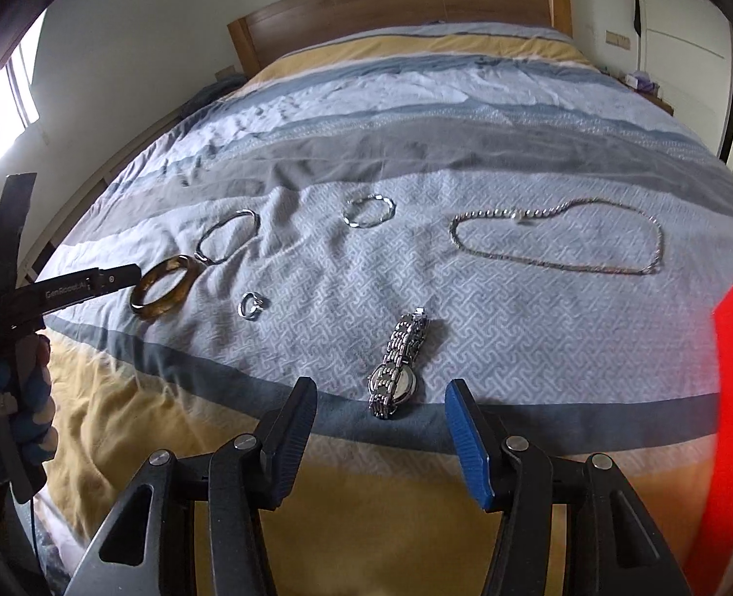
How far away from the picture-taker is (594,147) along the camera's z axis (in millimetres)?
221

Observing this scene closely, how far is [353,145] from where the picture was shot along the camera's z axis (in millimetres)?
310

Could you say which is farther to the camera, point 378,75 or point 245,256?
point 378,75

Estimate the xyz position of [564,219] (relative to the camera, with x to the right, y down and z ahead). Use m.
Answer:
(0.134, -0.055, 0.168)

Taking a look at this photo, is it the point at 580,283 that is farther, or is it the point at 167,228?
the point at 167,228

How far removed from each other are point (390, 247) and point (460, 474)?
5.44 inches

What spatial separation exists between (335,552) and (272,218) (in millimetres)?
243

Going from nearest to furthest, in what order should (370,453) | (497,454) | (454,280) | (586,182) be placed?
1. (497,454)
2. (370,453)
3. (454,280)
4. (586,182)

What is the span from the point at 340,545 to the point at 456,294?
0.135 meters

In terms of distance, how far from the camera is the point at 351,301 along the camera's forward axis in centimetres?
17.2

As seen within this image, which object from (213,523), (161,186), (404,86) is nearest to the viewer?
(213,523)

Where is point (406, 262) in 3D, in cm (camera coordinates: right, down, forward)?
(2.4, -2.1, 17.9)

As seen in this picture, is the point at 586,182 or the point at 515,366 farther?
the point at 586,182

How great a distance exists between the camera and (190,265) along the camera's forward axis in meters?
0.236

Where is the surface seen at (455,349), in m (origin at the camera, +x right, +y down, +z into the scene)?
(0.042, 0.025, 0.138)

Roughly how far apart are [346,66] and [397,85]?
0.511 meters

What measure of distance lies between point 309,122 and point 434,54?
72.6 centimetres

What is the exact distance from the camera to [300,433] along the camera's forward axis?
86mm

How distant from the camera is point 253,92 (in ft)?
3.204

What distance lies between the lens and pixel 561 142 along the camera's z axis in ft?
0.771

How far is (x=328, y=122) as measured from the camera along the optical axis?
40.4 centimetres

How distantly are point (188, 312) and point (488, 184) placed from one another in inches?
9.75

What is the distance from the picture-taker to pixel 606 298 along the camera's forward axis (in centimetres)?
12.7
